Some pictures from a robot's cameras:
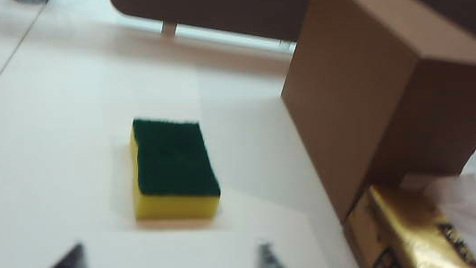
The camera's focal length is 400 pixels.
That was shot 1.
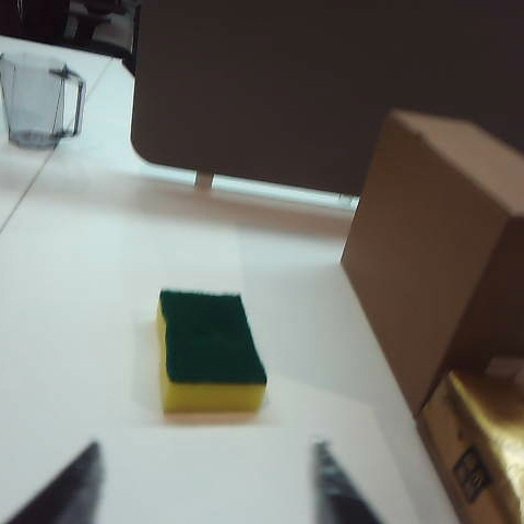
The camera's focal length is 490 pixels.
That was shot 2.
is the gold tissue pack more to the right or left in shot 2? right
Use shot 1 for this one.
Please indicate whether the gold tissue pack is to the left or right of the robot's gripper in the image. right
